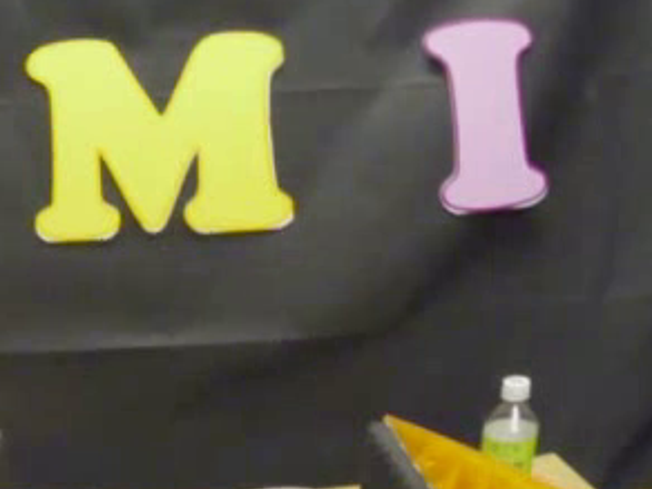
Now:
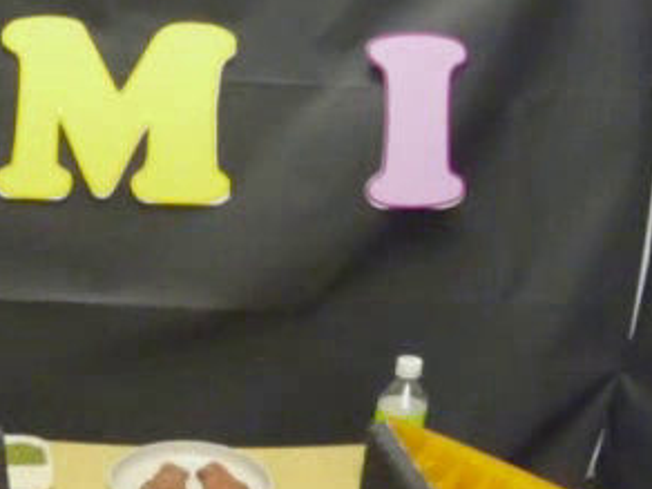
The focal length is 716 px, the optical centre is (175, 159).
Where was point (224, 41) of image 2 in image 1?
[269, 48]
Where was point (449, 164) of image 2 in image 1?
[527, 157]
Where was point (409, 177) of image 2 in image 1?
[486, 176]
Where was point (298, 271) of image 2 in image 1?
[376, 290]
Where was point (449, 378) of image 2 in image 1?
[549, 390]
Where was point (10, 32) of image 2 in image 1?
[35, 61]
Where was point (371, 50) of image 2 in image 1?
[429, 42]
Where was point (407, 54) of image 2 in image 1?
[467, 43]
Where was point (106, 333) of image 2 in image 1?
[177, 377]
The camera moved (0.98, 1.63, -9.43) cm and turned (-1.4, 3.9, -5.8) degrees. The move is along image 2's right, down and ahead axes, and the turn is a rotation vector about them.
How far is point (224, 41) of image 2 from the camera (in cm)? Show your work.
In image 1: (269, 48)
Lens distortion: too large to triangulate
Depth ≈ 107.7 cm
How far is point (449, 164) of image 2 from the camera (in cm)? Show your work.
In image 1: (527, 157)
Lens distortion: too large to triangulate
Depth ≈ 109.4 cm
